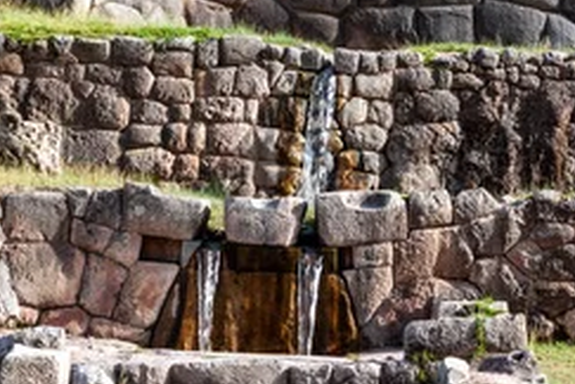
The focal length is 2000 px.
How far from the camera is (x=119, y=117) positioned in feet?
61.3

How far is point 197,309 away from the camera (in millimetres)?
15267

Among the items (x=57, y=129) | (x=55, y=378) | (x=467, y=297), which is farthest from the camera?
(x=57, y=129)

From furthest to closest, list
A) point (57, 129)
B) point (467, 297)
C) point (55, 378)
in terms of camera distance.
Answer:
point (57, 129), point (467, 297), point (55, 378)

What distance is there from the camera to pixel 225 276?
15.4 m

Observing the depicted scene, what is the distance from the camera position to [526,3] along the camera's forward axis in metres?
22.4

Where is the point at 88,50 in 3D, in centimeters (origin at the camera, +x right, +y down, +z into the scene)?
(-186, -132, 1878)

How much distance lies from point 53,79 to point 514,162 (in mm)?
4361

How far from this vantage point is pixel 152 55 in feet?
61.8

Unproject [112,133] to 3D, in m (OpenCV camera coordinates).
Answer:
(-1.63, -0.54, 18.71)

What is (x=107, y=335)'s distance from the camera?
50.4 feet

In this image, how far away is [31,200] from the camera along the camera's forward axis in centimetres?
1550

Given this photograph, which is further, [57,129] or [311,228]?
[57,129]

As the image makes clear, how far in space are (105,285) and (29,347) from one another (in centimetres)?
348

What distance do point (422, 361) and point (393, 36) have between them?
9.84m

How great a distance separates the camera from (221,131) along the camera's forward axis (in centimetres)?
1885

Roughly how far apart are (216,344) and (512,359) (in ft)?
10.5

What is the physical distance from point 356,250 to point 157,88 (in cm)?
448

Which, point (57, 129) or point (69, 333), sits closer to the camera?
point (69, 333)

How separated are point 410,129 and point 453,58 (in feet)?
2.69

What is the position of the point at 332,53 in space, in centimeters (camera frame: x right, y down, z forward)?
(43, -134, 1927)

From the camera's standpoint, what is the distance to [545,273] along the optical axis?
14.6 m
